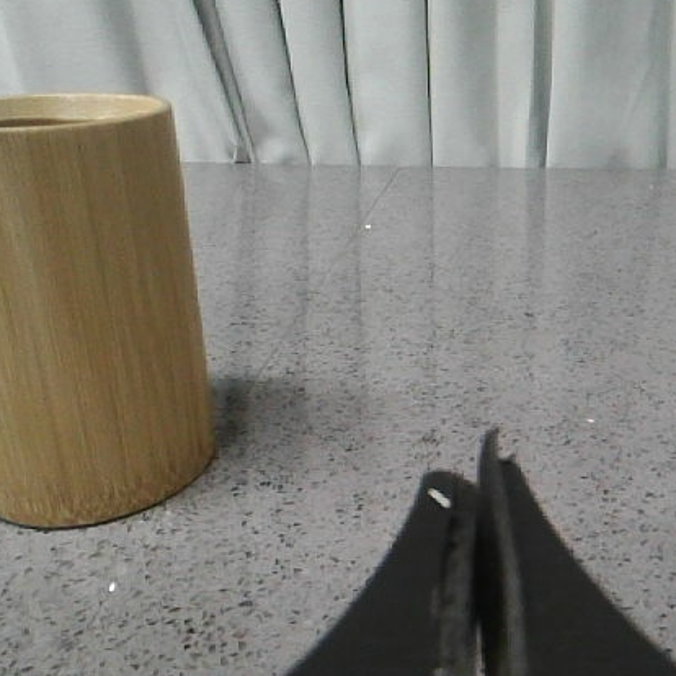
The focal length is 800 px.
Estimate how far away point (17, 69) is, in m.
0.761
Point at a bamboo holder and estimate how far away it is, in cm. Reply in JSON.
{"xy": [74, 327], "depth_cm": 24.4}
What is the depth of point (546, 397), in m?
0.346
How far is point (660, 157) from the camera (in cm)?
74.2
